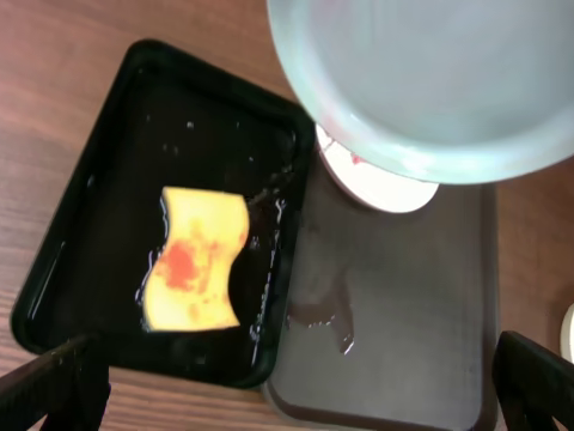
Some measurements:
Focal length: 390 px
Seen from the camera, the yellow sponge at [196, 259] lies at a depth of 31.1 cm.
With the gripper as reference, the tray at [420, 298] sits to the right.
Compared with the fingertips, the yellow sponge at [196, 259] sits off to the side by 8.4 cm left.
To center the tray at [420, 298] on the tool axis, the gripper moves 13.6 cm right and 20.7 cm down.
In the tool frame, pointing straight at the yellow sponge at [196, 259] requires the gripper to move down.
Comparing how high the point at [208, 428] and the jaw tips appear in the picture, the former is lower.
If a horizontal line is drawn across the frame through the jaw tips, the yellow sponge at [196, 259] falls above it.
